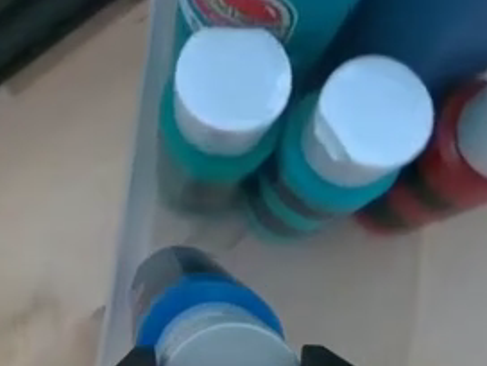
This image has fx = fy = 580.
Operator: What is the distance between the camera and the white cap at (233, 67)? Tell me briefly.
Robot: It's 140 millimetres away.
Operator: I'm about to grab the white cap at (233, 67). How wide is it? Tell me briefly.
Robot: Around 28 millimetres across.
